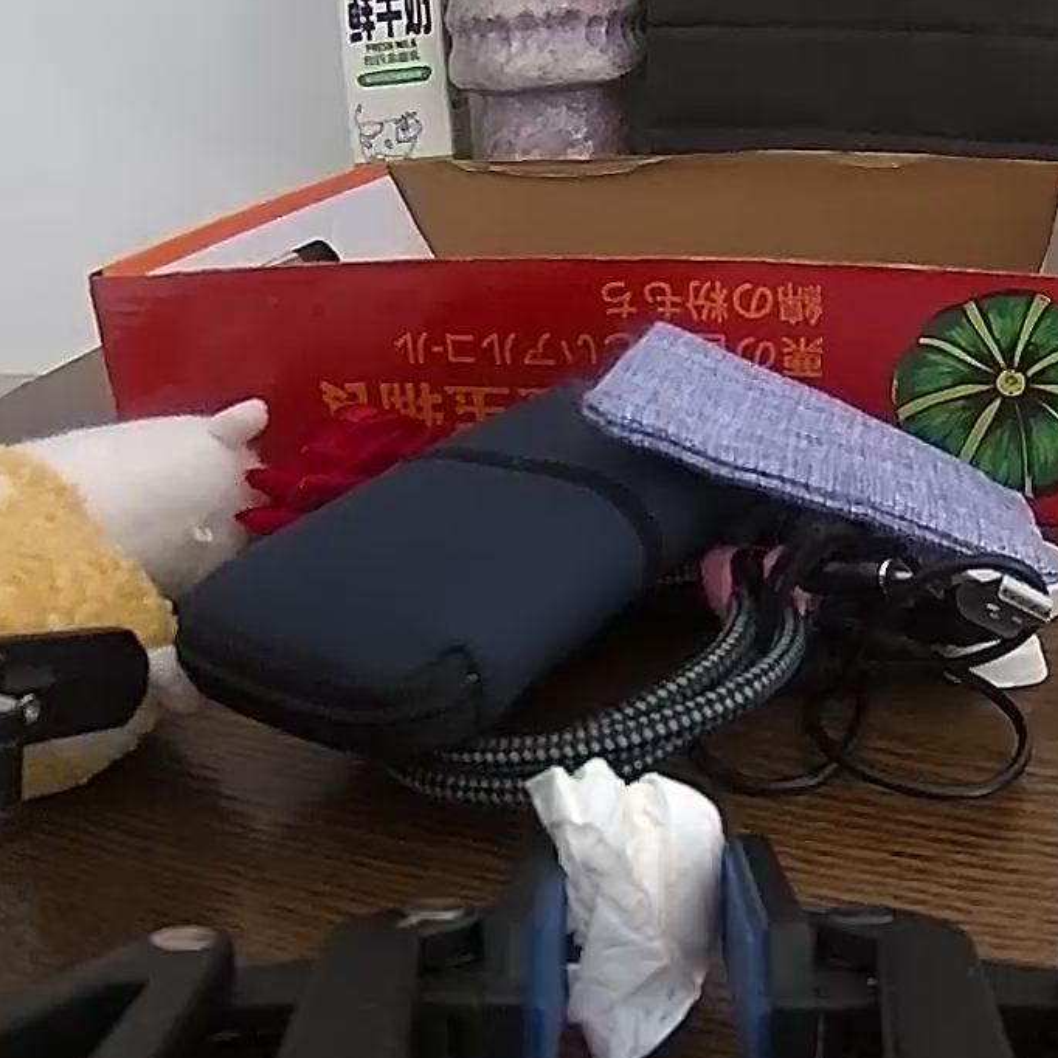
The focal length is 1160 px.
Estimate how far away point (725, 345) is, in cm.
30.7
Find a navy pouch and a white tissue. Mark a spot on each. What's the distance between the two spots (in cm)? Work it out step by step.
Navy pouch: pixel (380, 627), depth ≈ 19.0 cm
White tissue: pixel (639, 850), depth ≈ 13.5 cm
Offset across the image ≈ 5.0 cm
Depth offset = 19.0 − 13.5 = 5.5 cm
Distance = √(offset across the image² + depth offset²) = √(5.0² + 5.5²) = 7.4 cm
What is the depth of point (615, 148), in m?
0.73
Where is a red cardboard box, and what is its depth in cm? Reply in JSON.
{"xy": [984, 304], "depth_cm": 28.4}
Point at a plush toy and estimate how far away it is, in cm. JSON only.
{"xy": [87, 528], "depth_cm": 22.6}
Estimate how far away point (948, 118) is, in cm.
61.7
